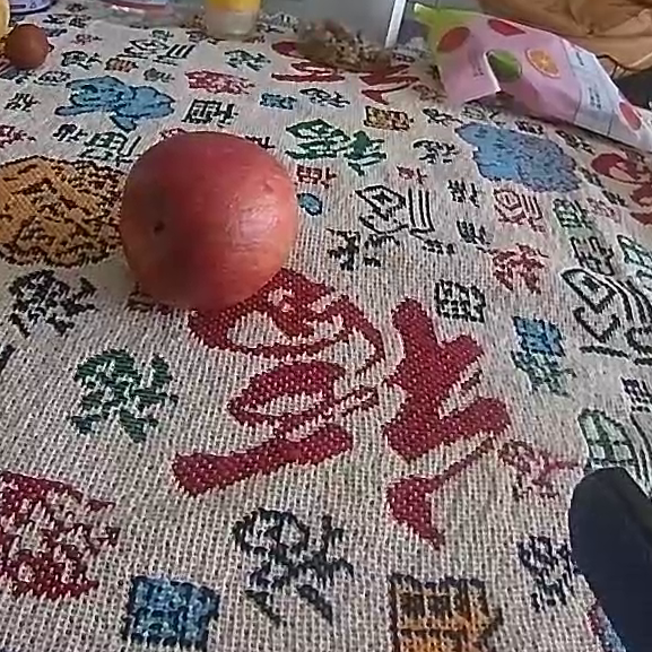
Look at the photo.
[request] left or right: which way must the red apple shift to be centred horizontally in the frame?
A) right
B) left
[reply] A
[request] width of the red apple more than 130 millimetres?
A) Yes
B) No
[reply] B
